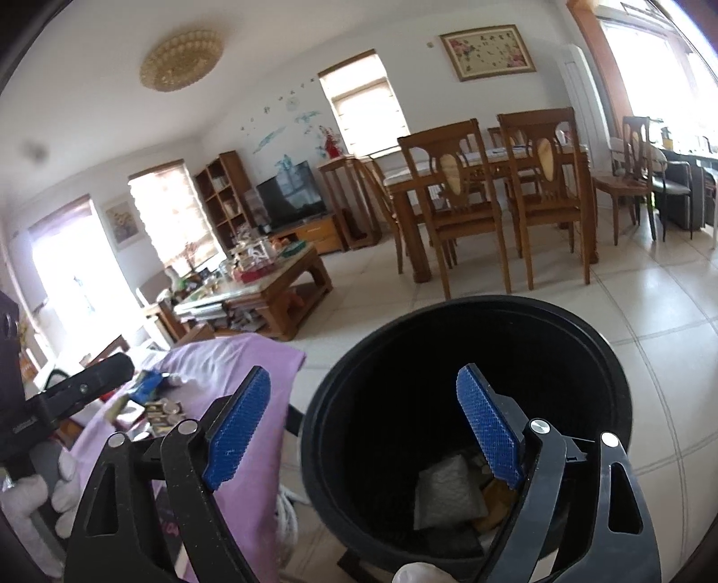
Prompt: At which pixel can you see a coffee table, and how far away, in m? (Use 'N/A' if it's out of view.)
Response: (278, 287), 1.98 m

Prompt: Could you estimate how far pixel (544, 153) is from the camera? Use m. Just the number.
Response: 1.08

